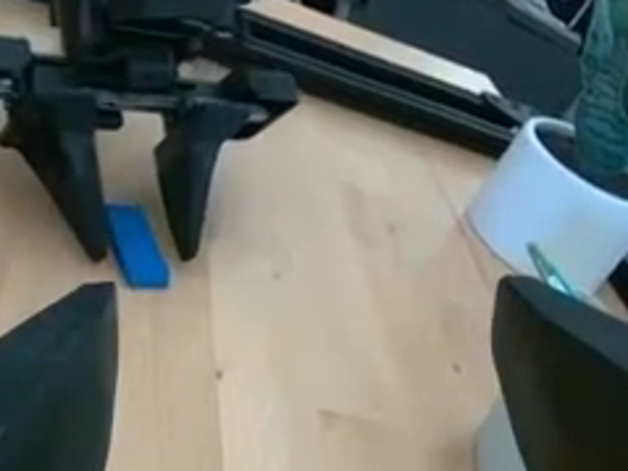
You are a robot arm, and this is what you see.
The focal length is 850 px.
Tell which is farther away: the eraser at column 135, row 243 or point column 547, row 348. the eraser at column 135, row 243
I want to know how far point column 329, row 298 is from the camera. Give it in centimeters. A rough figure will do. roughly 44 cm
Determine the distance from point column 547, row 348 to the eraser at column 135, row 243. Give it in centimeters. A rough figure will do. roughly 32 cm
distance from camera to point column 416, row 243? Give it in centimeters. A rough figure will do. roughly 53 cm
How far from point column 526, row 456 is point column 156, row 453? Give it in centimeters. A rough figure will do. roughly 23 cm
what's the real distance point column 411, row 224 to point column 492, row 22
Give it in centimeters. A rough figure will do. roughly 163 cm
Point column 329, row 298 from point column 416, row 243, distance? Give it in centimeters. A rough figure will do. roughly 11 cm
Which of point column 526, row 456 and point column 492, row 22 is at the greater distance from the camera? point column 492, row 22
